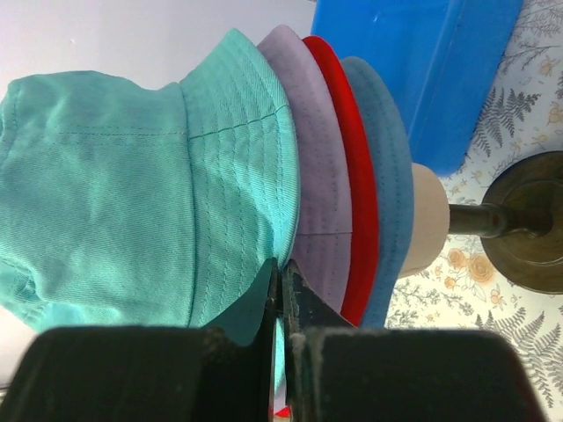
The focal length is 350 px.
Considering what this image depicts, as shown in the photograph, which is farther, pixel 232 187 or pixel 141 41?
pixel 141 41

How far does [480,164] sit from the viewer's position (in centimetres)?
46.5

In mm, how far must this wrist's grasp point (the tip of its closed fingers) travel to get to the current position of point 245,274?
19

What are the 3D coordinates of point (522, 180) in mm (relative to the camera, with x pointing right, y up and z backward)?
(270, 39, -386)

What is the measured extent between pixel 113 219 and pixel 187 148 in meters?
0.047

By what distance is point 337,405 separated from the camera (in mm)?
30

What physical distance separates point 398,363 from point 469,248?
511 mm

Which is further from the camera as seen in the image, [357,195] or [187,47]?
[187,47]

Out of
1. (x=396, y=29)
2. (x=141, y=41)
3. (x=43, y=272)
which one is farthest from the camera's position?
(x=141, y=41)

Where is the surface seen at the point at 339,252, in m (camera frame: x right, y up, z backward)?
(0.025, -0.017, -0.157)

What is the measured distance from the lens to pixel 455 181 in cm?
50.3

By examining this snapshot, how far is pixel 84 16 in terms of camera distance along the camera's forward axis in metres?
0.705

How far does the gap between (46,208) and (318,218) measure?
119 mm

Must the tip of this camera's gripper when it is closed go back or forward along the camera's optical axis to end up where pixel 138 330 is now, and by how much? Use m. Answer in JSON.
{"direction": "back", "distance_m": 0.115}

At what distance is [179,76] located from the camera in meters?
0.793

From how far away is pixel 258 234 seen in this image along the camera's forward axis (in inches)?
6.01

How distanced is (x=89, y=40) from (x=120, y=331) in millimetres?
877

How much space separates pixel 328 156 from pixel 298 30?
0.824 metres

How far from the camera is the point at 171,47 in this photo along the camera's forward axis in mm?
772

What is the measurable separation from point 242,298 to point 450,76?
415mm

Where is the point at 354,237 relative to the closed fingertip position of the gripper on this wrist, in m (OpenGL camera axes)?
(0.033, 0.008, -0.007)

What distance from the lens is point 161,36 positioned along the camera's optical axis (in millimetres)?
761

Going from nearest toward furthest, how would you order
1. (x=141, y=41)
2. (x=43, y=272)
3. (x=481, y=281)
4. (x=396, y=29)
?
(x=43, y=272) → (x=481, y=281) → (x=396, y=29) → (x=141, y=41)

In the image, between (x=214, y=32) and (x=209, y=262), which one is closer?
(x=209, y=262)

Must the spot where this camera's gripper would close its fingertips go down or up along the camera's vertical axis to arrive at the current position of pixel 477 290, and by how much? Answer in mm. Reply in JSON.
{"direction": "down", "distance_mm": 84}

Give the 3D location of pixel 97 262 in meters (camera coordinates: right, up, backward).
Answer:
(-0.082, -0.021, -0.150)

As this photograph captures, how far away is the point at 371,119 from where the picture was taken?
0.557ft
